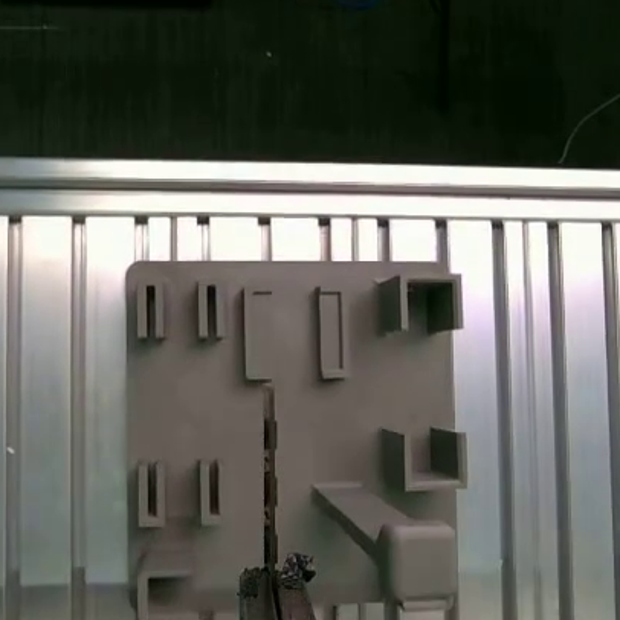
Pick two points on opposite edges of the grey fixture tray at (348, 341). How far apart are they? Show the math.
Real size ≈ 19.9 cm
Edges: (128, 442), (463, 439)
Size in pixels = √((463 − 128)² + (442 − 439)²) = 335 px
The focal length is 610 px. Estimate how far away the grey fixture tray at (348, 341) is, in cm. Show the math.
Depth = focal length × real size ÷ size in pixels = 610 × 19.9 ÷ 335 = 36.2 cm
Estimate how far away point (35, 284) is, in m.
0.38
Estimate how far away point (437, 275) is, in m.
0.35
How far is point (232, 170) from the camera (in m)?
0.39
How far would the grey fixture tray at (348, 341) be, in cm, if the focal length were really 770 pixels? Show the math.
Depth = focal length × real size ÷ size in pixels = 770 × 19.9 ÷ 335 = 45.7 cm
